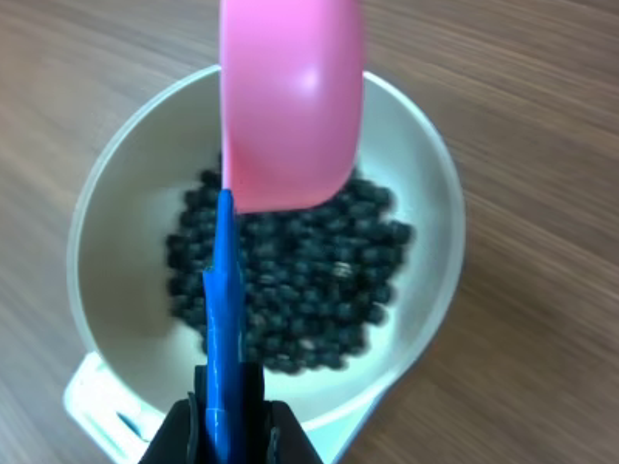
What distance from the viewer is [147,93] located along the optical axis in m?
0.377

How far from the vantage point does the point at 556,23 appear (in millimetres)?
325

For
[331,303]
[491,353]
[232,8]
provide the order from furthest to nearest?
1. [491,353]
2. [331,303]
3. [232,8]

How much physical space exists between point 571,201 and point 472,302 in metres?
0.075

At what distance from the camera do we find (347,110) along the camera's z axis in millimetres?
126

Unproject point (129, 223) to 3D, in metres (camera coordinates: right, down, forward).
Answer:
(-0.094, -0.004, 0.250)

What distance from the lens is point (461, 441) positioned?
25.9cm

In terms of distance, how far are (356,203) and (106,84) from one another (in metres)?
0.257

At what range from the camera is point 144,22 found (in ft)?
1.326

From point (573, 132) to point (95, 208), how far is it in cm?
26.1

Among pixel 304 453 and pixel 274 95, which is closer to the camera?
pixel 304 453

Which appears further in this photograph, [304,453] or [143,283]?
[143,283]

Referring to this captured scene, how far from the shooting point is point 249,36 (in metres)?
0.117

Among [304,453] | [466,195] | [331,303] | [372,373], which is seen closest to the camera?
[304,453]

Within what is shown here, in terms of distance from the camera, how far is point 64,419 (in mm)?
303

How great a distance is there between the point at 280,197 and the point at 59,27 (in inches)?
15.97

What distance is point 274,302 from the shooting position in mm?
244

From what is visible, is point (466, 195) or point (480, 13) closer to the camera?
point (466, 195)

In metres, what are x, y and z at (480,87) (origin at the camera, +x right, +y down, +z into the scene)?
(0.101, -0.087, 0.322)

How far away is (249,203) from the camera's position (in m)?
0.134

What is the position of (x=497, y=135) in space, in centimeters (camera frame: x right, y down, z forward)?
(10.7, -5.6, 30.9)

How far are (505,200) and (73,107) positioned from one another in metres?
0.326

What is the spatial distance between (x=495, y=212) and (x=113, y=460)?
0.266 metres
